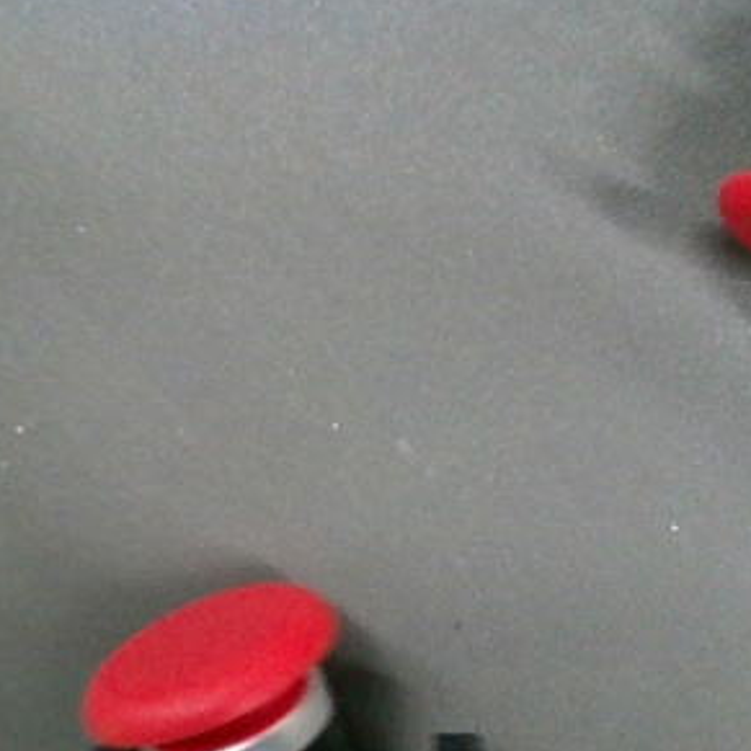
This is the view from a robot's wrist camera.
(1) How about the red-capped button, does it exceed 6 cm across?
Solution: No.
